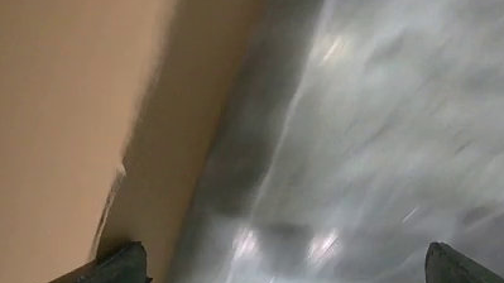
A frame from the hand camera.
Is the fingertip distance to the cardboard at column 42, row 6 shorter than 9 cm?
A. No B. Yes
A.
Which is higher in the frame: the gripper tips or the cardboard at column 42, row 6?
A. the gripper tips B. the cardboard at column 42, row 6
B.
